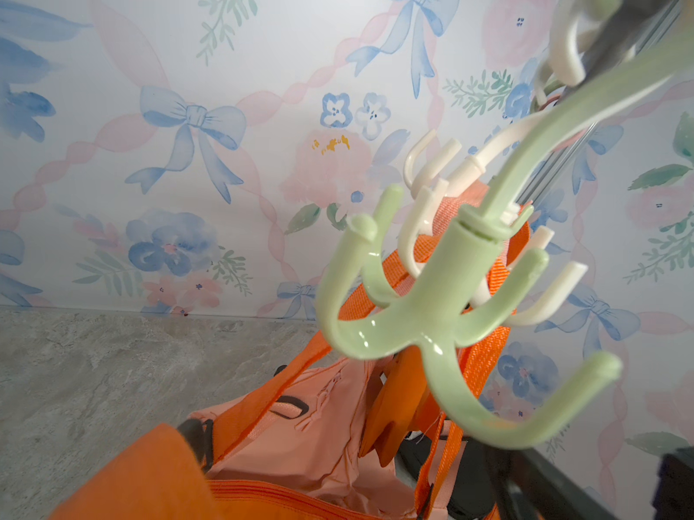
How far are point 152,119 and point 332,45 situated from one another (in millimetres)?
288

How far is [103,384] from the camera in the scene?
445 millimetres

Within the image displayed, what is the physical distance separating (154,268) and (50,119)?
25.4 centimetres

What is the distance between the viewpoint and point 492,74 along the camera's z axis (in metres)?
0.580

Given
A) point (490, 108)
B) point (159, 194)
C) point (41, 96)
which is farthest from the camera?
point (490, 108)

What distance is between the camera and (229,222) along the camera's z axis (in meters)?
0.557

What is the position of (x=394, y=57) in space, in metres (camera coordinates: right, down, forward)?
(0.081, -0.322, 0.501)

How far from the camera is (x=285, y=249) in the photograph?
639 mm

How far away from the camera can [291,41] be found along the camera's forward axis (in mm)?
436

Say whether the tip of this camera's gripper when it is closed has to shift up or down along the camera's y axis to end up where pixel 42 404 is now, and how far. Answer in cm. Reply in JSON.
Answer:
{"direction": "down", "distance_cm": 13.5}

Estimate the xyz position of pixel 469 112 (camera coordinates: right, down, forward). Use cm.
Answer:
(25.3, -28.6, 61.1)

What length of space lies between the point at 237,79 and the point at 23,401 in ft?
1.698

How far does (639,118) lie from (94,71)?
997 mm

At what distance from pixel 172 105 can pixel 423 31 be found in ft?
1.362

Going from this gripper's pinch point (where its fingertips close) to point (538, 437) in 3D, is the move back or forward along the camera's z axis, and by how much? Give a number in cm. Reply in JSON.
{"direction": "back", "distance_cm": 2.1}

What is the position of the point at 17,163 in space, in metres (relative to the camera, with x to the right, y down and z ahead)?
(-0.450, -0.124, 0.395)

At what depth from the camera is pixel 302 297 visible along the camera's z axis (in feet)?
2.409

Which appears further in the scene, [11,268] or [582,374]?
[11,268]

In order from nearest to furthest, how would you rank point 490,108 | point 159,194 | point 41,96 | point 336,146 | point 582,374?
point 582,374, point 41,96, point 159,194, point 336,146, point 490,108

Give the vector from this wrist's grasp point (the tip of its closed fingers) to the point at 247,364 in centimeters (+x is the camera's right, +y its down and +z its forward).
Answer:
(-19.8, 14.5, 48.5)

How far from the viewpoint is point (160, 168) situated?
46.4 centimetres

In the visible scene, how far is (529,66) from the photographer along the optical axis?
1.960 ft

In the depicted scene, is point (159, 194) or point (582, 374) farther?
point (159, 194)

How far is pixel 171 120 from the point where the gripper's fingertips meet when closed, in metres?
0.495

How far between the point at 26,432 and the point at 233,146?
18.19 inches

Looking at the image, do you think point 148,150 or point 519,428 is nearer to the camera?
point 519,428

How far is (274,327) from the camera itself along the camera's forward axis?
0.685 meters
